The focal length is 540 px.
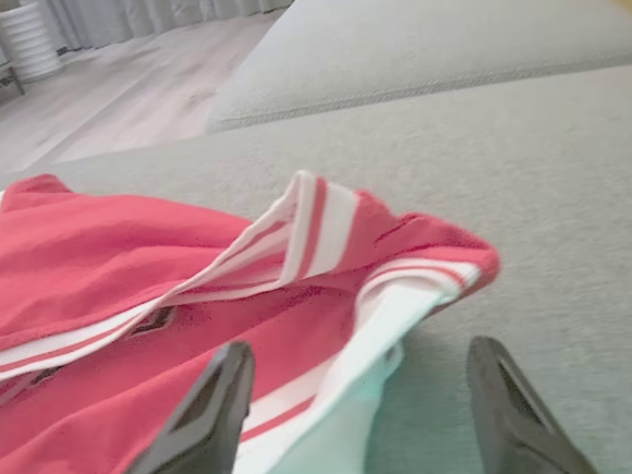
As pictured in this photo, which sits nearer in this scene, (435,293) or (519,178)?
(435,293)

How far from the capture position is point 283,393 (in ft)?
0.568

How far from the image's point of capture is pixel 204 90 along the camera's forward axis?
86.16 inches

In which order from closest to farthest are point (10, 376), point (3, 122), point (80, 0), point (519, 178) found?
1. point (10, 376)
2. point (519, 178)
3. point (3, 122)
4. point (80, 0)

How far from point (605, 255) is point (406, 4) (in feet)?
2.162

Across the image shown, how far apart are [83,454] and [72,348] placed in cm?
4.7

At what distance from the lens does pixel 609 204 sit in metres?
0.238

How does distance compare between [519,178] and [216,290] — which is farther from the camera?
[519,178]

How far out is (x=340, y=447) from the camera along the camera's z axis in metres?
0.144

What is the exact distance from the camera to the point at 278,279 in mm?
178

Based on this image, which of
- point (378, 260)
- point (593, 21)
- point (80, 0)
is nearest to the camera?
point (378, 260)

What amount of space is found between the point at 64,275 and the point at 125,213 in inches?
1.55

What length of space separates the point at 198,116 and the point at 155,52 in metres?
1.465

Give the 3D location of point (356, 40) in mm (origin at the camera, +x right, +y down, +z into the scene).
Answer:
(52, -239, 700)

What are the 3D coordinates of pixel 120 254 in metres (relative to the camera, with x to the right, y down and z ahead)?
(-0.085, 0.008, 0.242)

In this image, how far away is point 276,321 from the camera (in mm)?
188

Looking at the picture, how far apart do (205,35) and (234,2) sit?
1.607 feet

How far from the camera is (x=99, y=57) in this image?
3.431m

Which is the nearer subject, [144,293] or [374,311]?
[374,311]

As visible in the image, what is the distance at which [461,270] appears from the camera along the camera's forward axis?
148 millimetres

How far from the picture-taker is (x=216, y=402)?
8.9 centimetres

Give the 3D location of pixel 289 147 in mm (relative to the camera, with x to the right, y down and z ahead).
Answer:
(-17, -58, 371)

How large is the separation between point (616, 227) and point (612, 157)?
66mm
